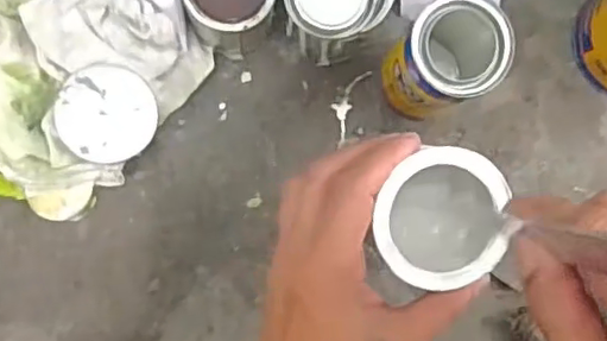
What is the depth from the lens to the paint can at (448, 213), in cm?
41.1
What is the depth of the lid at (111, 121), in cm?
56.8
